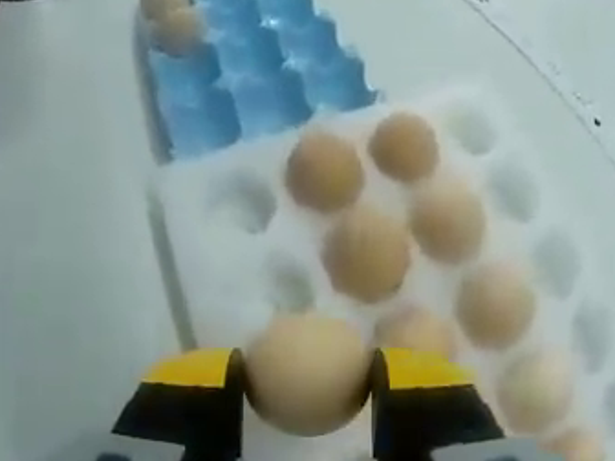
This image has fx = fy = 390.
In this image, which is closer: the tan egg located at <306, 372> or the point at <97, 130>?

The tan egg located at <306, 372>.

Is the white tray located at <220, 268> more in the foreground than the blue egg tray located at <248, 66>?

Yes.

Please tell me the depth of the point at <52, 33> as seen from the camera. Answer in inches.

About 12.4 inches.

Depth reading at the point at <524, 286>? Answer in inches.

About 6.8 inches.

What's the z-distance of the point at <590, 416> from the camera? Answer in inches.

About 6.2 inches.

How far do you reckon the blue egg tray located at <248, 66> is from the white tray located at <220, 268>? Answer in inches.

About 5.9 inches.

